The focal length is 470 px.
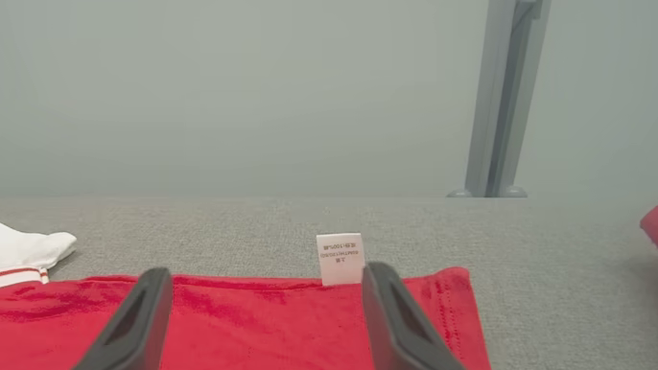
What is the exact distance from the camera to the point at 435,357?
0.08 m

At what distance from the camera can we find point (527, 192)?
0.71m

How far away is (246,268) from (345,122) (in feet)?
1.32

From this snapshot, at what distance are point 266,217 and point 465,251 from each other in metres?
0.16

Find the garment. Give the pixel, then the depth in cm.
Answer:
(261, 353), 23.4 cm

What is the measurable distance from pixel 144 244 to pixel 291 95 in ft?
1.23

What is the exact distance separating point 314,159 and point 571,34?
0.35 m

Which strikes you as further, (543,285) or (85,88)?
(85,88)

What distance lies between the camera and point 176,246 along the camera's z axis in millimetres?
345

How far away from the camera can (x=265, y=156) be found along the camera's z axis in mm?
706

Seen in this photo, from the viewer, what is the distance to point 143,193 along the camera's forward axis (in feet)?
2.42

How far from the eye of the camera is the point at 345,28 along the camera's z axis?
638 mm

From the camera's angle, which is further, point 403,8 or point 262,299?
point 403,8

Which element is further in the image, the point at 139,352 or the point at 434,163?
the point at 434,163

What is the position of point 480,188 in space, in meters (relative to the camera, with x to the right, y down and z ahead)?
(0.211, 0.007, 0.713)

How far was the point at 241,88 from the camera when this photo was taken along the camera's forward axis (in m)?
0.67

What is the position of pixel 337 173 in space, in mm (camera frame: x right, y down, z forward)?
(10, -15, 711)

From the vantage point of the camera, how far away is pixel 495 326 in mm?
261
